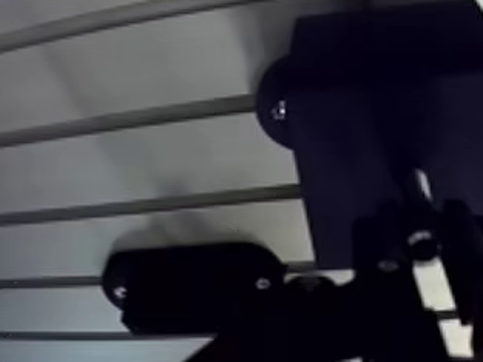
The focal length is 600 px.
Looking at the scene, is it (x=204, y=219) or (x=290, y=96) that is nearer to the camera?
(x=290, y=96)

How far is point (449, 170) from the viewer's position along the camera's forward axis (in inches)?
7.28

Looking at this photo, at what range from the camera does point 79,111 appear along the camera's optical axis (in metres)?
0.273

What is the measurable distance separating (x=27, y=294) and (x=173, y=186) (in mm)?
142

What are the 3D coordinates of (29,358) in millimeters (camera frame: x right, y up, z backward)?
(-156, -128, -399)

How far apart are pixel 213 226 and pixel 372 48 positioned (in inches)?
5.64

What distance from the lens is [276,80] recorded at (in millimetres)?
242

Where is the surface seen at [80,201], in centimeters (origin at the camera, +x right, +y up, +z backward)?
(-8.5, -1.1, -30.4)

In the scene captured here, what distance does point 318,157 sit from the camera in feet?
0.616

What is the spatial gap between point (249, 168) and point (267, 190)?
0.058ft

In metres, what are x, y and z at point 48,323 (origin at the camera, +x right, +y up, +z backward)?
(-0.130, -0.095, -0.371)

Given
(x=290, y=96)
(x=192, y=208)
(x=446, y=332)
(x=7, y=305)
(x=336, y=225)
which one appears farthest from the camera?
(x=7, y=305)

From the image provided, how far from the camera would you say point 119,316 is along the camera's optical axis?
14.00 inches

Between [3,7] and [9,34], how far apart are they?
0.054 feet

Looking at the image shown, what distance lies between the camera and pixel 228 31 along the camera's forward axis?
0.241 metres

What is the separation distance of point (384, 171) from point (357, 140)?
0.59 inches

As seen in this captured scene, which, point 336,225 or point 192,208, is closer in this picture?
point 336,225

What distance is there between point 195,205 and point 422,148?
145 millimetres

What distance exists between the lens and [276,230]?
0.300 metres

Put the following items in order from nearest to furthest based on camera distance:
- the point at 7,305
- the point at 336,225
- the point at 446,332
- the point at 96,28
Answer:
the point at 336,225
the point at 96,28
the point at 446,332
the point at 7,305

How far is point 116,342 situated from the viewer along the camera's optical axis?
0.373m

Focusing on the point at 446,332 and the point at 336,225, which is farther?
the point at 446,332

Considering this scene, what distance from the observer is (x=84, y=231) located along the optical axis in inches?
12.53
